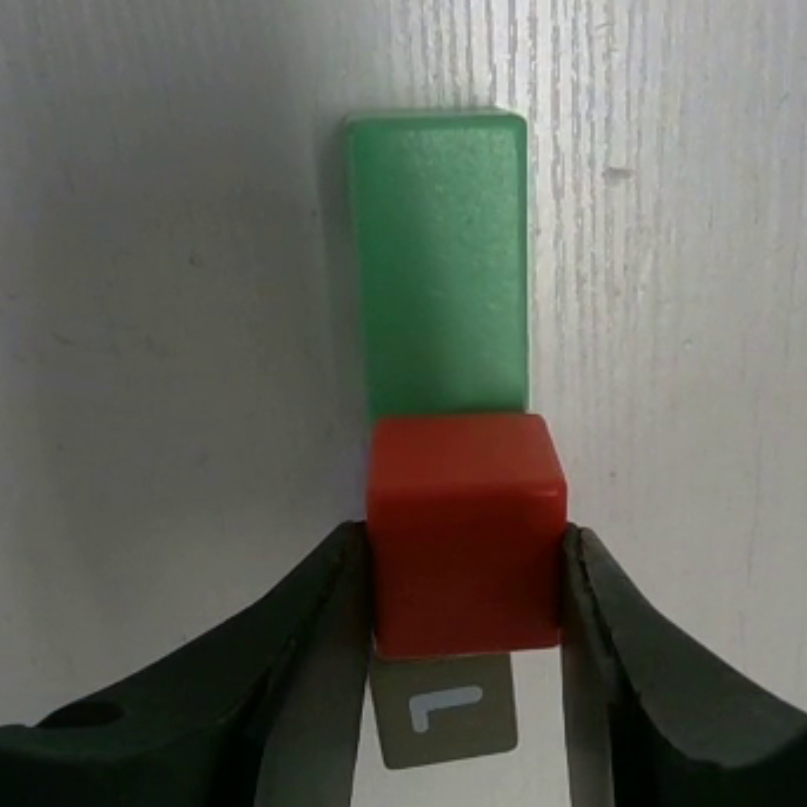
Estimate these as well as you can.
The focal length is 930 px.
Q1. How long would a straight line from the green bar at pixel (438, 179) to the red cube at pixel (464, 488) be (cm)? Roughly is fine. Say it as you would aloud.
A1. Five centimetres

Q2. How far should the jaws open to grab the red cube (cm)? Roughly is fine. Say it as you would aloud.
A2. Three centimetres

